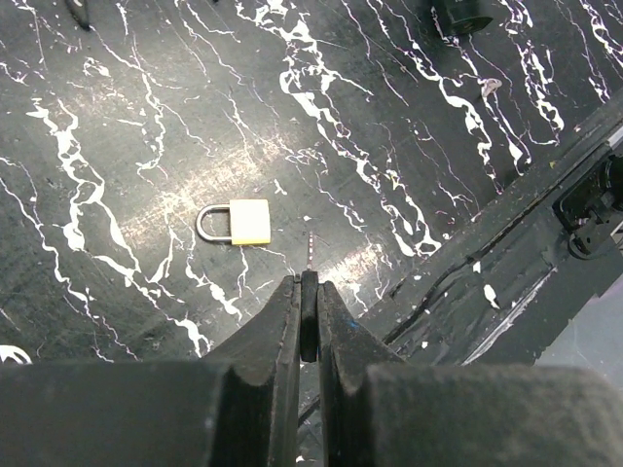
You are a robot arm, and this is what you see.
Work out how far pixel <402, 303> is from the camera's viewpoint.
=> Along the camera's viewing axis, pixel <402, 303> is 38.4 centimetres out.
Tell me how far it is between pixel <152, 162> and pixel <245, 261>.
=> A string stretched from pixel <152, 162> to pixel <245, 261> would measure 10.6 centimetres.
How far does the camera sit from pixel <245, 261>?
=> The depth of pixel <245, 261> is 34.2 centimetres.
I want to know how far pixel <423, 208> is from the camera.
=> From the lens, pixel <423, 208> is about 40.3 centimetres away.
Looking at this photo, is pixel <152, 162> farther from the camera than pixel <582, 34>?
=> No.
